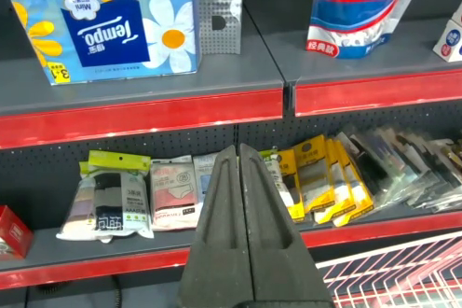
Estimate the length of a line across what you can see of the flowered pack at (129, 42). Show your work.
Actual size: about 20.7 cm
Edge pixels: (30, 42), (198, 42)
Size in the image = 198 - 30 = 168 px
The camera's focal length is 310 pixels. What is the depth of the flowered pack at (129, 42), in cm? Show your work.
Distance from the camera = focal length * actual size / size in the image = 310 * 20.7 / 168 = 38.2 cm
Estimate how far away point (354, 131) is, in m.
0.884
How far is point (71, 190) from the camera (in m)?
0.813
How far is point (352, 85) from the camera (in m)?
0.439
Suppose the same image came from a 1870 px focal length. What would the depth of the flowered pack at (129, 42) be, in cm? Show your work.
Distance from the camera = focal length * actual size / size in the image = 1870 * 20.7 / 168 = 230.4 cm
